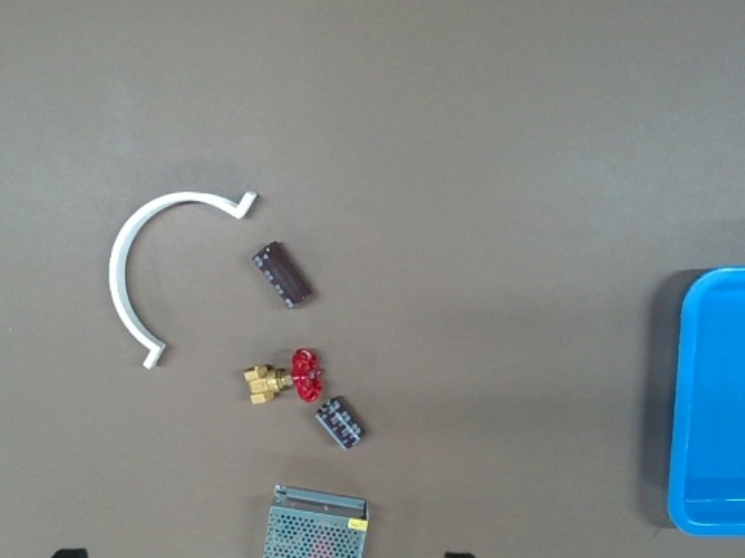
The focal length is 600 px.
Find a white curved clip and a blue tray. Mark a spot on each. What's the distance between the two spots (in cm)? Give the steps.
White curved clip: at (238, 209), depth ~ 56.0 cm
Blue tray: at (733, 422), depth ~ 59.2 cm
Difference in the image plane ~ 53.0 cm
Depth difference = 59.2 - 56.0 = 3.2 cm
Total distance = sqrt(difference in the image plane**2 + depth difference**2) = sqrt(53.0**2 + 3.2**2) = 53.1 cm
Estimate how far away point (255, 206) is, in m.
0.581
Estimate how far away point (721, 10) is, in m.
0.527
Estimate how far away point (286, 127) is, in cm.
56.5
